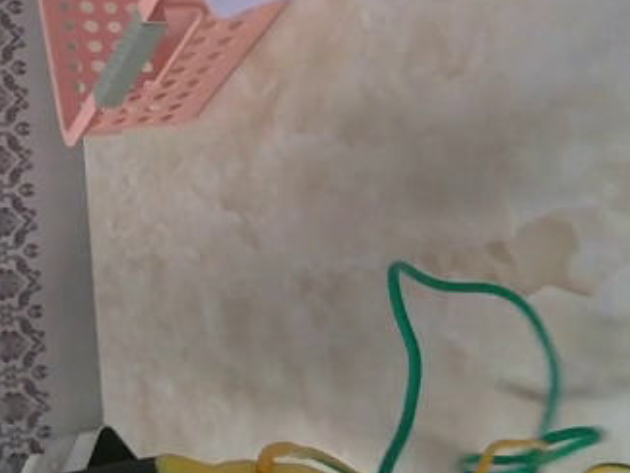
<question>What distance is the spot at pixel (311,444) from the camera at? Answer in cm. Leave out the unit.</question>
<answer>40.2</answer>
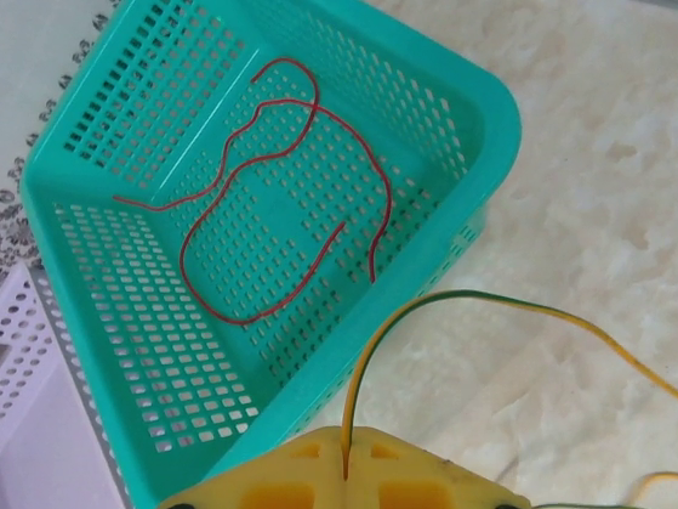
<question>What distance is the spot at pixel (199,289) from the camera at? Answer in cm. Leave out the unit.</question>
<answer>39.7</answer>
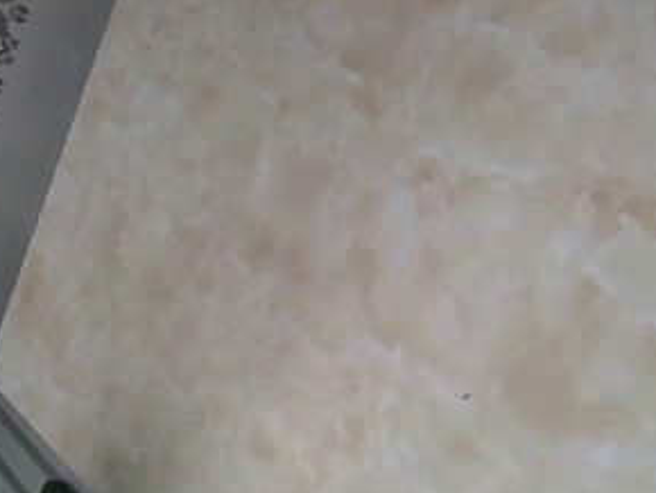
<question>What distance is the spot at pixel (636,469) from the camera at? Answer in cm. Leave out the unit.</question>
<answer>32.2</answer>
